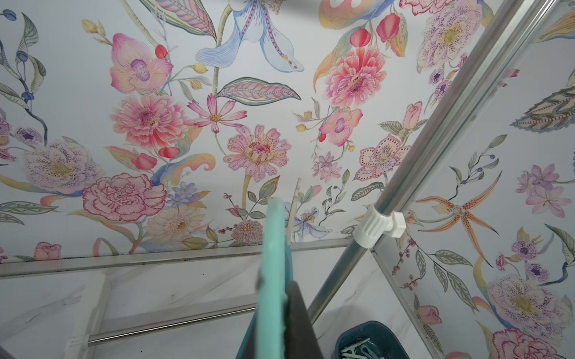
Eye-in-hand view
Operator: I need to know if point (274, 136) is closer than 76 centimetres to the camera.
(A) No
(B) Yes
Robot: (B) Yes
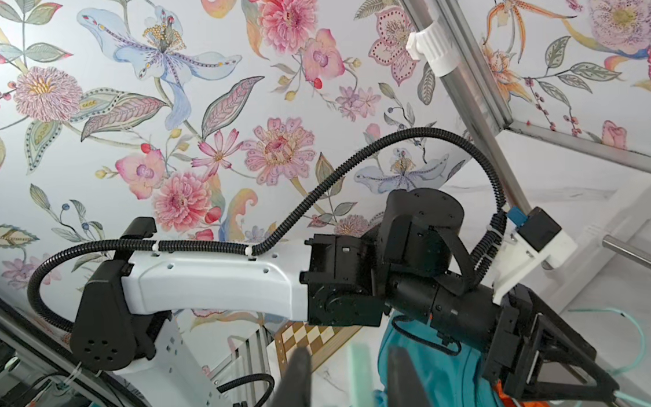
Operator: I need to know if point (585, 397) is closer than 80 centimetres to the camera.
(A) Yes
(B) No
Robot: (A) Yes
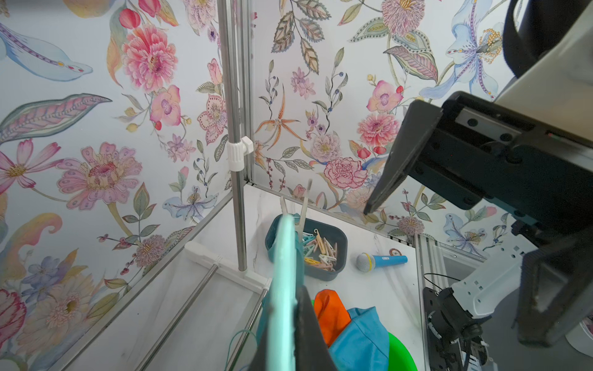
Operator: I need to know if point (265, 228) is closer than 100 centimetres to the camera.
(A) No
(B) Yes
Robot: (B) Yes
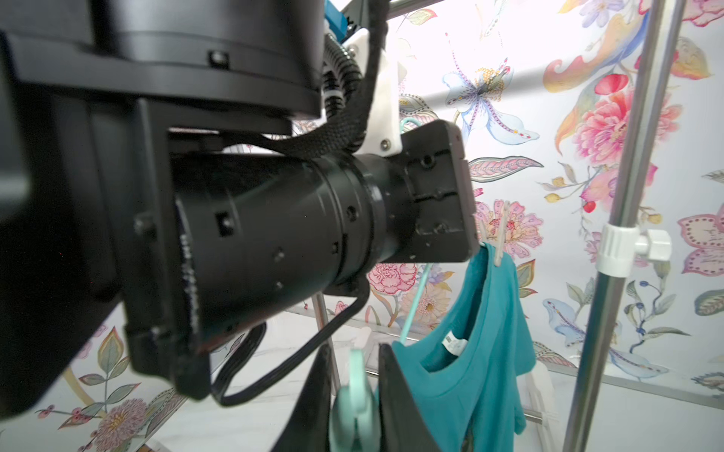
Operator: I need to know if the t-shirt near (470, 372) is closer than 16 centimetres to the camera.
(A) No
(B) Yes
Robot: (A) No
